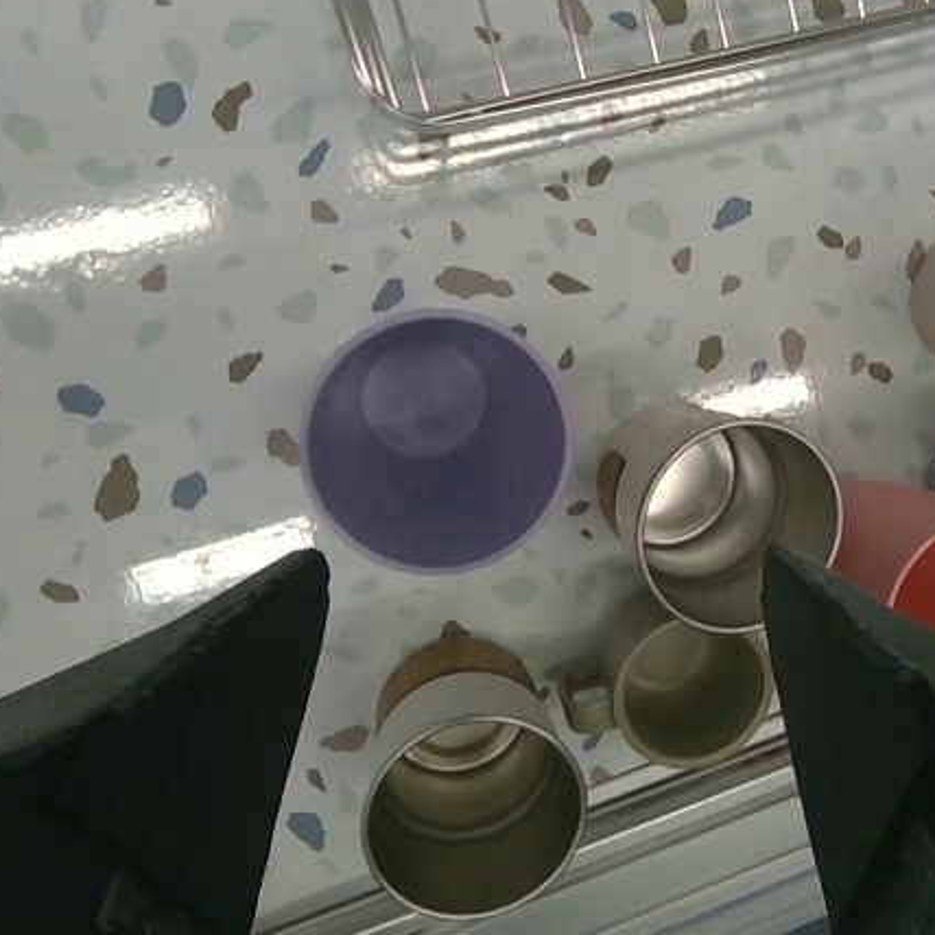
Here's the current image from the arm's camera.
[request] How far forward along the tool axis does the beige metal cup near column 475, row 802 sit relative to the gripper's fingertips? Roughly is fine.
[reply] 3 centimetres
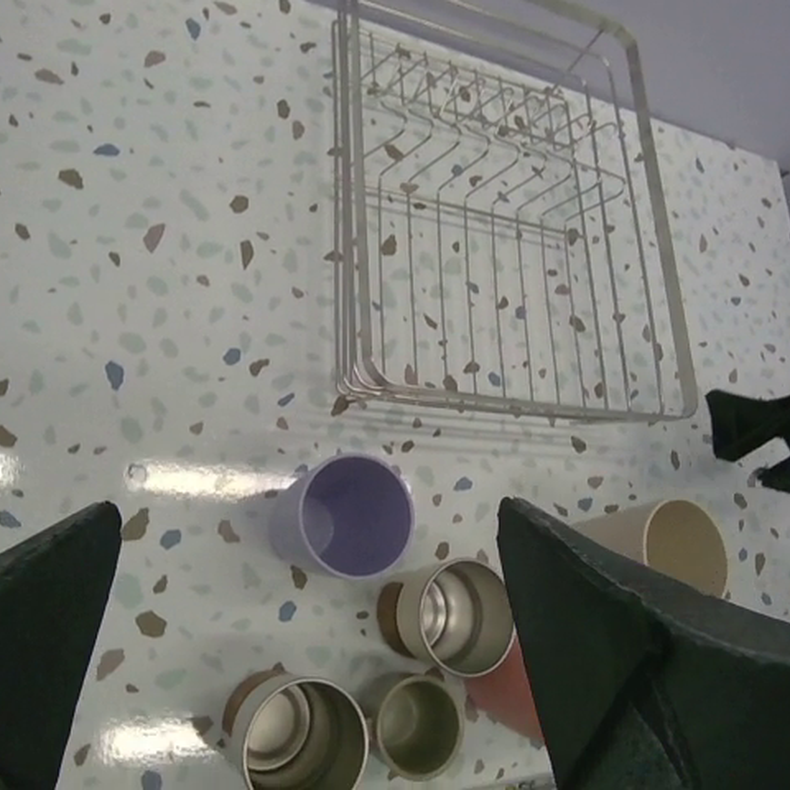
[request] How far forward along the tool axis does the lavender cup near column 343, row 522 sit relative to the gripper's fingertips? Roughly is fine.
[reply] 17 centimetres
